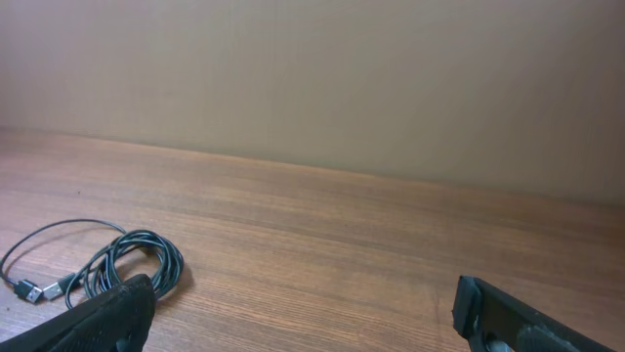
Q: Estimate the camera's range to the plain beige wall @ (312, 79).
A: about 59.2 cm
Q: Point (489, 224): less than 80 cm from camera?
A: yes
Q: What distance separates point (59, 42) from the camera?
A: about 66.8 cm
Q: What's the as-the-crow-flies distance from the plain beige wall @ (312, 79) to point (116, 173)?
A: about 40.1 cm
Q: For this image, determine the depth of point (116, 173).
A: about 57.7 cm
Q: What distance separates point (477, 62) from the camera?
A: about 52.4 cm
